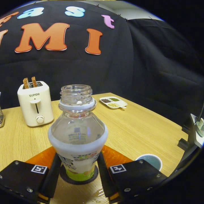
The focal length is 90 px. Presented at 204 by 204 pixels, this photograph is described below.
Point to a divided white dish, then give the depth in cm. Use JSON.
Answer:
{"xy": [113, 102], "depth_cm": 59.7}

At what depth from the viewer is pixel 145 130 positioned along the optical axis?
36.6 cm

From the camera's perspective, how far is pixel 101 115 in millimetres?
433

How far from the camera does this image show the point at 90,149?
0.242 ft

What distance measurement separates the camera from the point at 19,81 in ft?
1.219

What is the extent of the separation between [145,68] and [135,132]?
94.0 cm

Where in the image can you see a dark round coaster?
(94, 177)

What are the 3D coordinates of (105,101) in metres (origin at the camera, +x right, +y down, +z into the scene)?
(0.027, -0.005, 0.603)

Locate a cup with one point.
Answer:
[151, 160]

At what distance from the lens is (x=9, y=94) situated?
0.346 metres

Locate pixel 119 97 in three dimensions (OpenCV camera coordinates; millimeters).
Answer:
(150, -49, 785)

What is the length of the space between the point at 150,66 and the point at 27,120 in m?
1.206

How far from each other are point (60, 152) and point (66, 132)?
0.026 meters

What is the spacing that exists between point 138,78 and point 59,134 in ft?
3.821

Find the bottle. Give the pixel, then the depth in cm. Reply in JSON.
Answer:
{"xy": [78, 141], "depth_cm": 7.2}

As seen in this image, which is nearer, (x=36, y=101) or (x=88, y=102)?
(x=88, y=102)

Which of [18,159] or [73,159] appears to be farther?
[18,159]

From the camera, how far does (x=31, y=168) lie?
0.044 meters

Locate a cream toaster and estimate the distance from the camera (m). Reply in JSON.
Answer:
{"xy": [35, 103], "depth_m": 0.229}

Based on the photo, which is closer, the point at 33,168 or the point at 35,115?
the point at 33,168

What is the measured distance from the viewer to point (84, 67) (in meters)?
0.646

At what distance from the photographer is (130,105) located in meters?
0.619
